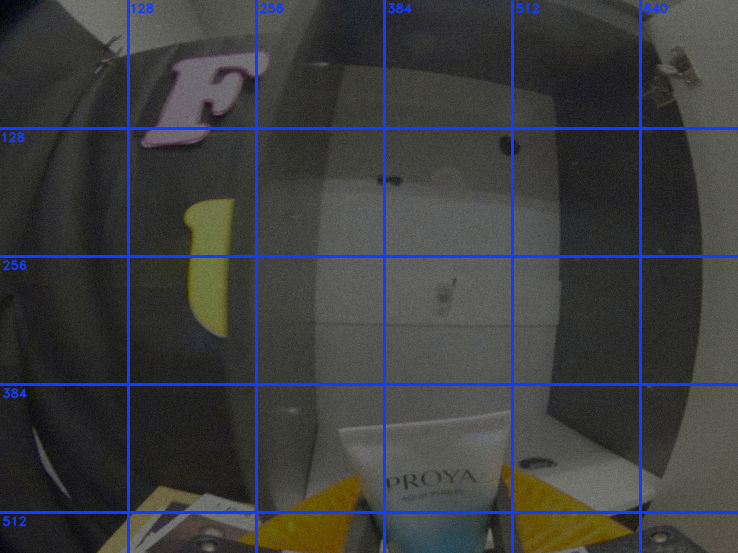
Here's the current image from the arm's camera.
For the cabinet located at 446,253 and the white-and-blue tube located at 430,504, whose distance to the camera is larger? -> the cabinet
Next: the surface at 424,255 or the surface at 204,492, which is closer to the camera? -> the surface at 424,255
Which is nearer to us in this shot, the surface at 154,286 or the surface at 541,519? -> the surface at 541,519
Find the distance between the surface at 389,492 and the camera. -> about 93 mm
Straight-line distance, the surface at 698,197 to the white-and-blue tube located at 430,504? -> about 368 mm
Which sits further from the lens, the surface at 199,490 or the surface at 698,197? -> the surface at 199,490
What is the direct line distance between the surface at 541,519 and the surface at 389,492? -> about 49 mm
